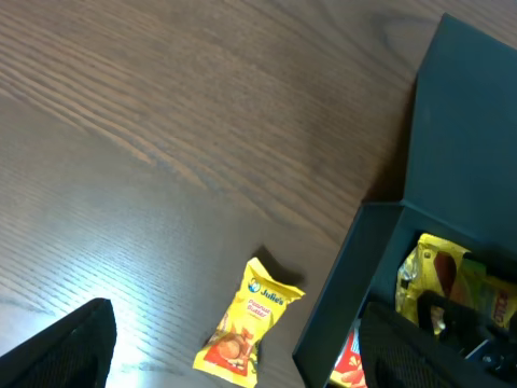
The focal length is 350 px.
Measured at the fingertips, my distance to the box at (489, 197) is 0.331 meters.
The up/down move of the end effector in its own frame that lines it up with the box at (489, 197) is 0.073 meters down.
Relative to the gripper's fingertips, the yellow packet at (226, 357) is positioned 0.008 meters to the left, 0.217 meters down and 0.162 meters forward.
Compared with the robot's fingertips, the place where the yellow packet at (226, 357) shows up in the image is lower.
